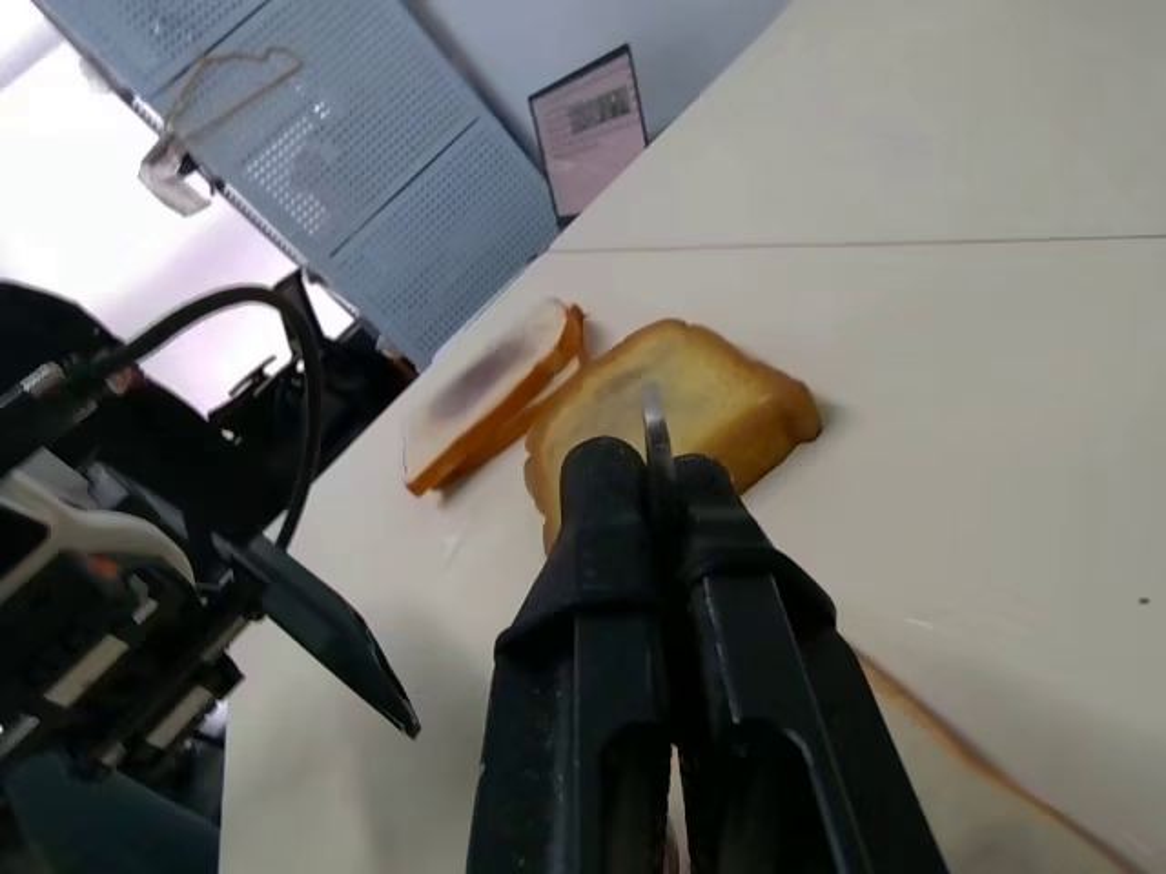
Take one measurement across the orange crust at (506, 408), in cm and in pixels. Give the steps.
Real span ≈ 12.8 cm
Opposite edges: (437, 487), (582, 324)
Apparent span = √((582 − 437)² + (487 − 324)²) = 218 px
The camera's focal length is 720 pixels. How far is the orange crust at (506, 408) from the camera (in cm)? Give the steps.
Distance from the camera = focal length × real span / apparent span = 720 × 12.8 / 218 = 42.3 cm
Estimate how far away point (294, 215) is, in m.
1.381
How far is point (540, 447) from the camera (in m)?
0.334
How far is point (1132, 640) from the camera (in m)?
0.145
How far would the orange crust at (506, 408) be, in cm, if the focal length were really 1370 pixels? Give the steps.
Distance from the camera = focal length × real span / apparent span = 1370 × 12.8 / 218 = 80.4 cm
